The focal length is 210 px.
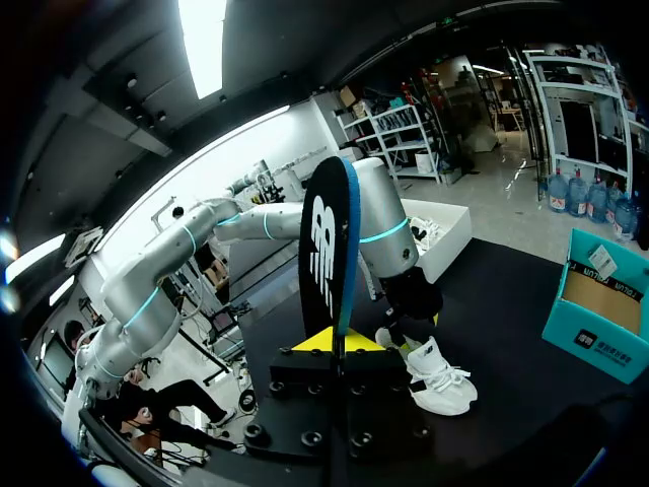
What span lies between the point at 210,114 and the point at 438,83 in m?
4.527

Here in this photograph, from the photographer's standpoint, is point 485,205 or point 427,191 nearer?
point 485,205

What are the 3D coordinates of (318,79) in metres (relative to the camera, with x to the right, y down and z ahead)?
(-0.487, -3.981, 3.812)

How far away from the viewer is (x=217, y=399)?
1.445 m

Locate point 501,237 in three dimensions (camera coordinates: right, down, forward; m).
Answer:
(1.572, -0.115, 1.639)

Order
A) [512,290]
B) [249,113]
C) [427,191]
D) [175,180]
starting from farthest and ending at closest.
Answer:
1. [249,113]
2. [175,180]
3. [427,191]
4. [512,290]

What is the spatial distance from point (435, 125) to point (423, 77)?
82.1cm

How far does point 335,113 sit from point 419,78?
264.0 cm

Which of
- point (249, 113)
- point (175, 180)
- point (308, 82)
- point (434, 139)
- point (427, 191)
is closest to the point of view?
point (434, 139)

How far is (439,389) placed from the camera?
1.091ft

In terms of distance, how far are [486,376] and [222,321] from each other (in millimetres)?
1993

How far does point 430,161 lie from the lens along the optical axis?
122.14 inches

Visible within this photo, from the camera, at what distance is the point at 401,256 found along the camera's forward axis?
0.331 metres

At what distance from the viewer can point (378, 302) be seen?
0.703m

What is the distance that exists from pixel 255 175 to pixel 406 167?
11.593 feet

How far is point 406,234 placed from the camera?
333mm

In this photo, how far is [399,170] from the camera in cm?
408.7

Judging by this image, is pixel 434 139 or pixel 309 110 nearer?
pixel 434 139

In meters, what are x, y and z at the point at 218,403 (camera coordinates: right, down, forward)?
(-1.159, 1.469, 1.395)

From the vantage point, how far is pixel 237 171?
4021mm

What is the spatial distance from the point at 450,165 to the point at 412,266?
131.88 inches

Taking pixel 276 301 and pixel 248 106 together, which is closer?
pixel 276 301

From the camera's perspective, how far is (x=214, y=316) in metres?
1.697
